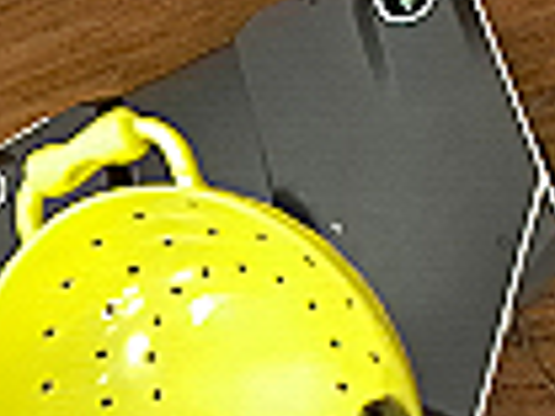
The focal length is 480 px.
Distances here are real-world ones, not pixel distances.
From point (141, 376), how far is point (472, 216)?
0.989 feet

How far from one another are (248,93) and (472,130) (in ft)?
0.81

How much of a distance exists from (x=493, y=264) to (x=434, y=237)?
0.05 metres

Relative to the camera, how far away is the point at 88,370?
0.15 metres

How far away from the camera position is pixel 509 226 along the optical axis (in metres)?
0.36

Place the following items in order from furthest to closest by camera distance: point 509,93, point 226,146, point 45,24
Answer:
point 45,24, point 226,146, point 509,93

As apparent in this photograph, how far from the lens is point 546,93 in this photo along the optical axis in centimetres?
48.9

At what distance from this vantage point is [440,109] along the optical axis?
0.40 m

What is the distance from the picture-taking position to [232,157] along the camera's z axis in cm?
52.4

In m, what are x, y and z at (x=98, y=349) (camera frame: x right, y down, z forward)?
(-0.054, 0.043, 0.154)

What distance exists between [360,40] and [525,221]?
216 millimetres

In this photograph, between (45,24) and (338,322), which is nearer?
(338,322)

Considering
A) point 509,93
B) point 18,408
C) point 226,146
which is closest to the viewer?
point 18,408

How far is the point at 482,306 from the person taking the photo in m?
0.36

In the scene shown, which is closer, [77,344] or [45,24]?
[77,344]

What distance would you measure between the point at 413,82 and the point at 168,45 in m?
0.47

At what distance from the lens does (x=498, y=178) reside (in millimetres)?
370

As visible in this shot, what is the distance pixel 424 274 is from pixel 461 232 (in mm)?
47

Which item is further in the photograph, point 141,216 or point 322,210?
point 322,210

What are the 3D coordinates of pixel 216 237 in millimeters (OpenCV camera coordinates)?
(-19, 9, 153)

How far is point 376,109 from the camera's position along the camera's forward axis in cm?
42.5

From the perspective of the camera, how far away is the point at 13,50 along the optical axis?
92.6 cm

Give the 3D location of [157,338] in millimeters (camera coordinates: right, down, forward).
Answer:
(-37, 41, 156)
